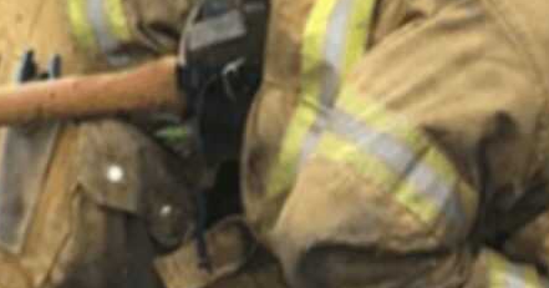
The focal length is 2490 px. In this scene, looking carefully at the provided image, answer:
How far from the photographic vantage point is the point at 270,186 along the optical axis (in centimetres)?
361

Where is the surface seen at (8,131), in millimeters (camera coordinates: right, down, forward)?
(-414, -19, 3906)

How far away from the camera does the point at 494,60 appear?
336cm

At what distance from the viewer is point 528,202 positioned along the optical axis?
11.7ft

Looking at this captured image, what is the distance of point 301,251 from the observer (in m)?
3.39

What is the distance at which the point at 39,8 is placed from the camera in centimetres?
390

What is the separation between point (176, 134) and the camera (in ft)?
12.3

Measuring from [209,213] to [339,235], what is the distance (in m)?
0.54

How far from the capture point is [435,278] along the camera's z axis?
3.43m

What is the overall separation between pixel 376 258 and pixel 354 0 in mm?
378

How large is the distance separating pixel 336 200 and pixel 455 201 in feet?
0.55

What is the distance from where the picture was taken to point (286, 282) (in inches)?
149

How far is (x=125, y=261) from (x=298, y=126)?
440mm

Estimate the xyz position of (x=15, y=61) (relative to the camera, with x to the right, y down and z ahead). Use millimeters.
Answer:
(-405, -129, 3932)

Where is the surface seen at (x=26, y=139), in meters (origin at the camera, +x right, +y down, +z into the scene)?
(-0.38, -0.01, 3.88)

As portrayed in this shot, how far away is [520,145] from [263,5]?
0.44 m

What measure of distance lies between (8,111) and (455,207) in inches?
26.8

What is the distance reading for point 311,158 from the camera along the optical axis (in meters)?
3.40
